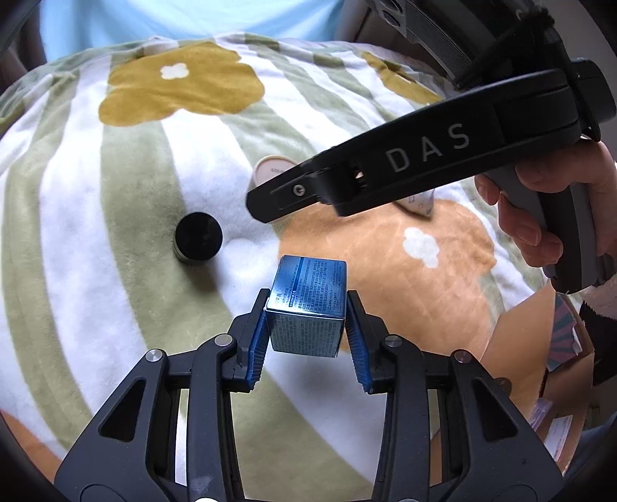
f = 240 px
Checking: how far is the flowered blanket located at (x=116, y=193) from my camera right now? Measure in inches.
5.2 inches
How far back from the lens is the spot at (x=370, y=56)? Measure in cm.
49.3 centimeters
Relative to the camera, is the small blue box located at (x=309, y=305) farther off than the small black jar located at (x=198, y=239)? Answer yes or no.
no
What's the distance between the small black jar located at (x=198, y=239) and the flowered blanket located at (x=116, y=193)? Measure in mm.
83 millimeters
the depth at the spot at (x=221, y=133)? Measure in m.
0.211 meters
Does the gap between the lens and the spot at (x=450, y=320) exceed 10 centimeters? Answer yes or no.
yes
